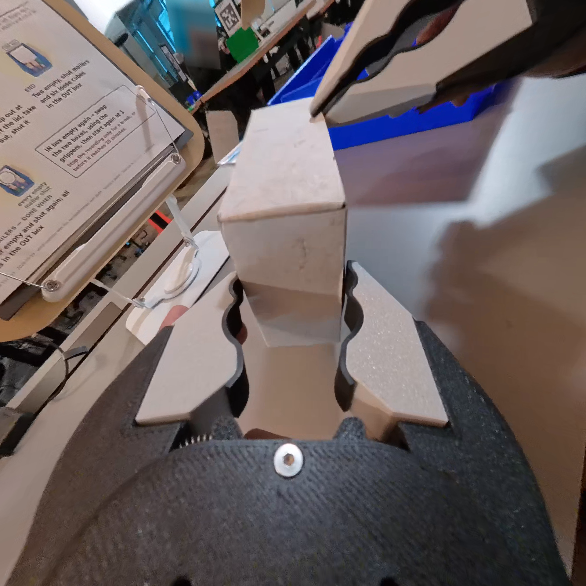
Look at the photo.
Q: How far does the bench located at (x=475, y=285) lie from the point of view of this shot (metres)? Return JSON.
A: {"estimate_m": 0.18}
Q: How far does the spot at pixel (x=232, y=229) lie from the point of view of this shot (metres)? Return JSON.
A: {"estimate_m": 0.10}
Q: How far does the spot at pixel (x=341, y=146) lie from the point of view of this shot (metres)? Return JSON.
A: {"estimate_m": 0.40}
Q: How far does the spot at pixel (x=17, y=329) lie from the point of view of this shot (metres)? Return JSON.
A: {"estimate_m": 0.23}
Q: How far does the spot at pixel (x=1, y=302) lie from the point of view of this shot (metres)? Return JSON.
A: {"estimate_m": 0.22}
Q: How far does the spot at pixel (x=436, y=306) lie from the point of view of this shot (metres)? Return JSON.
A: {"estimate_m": 0.19}
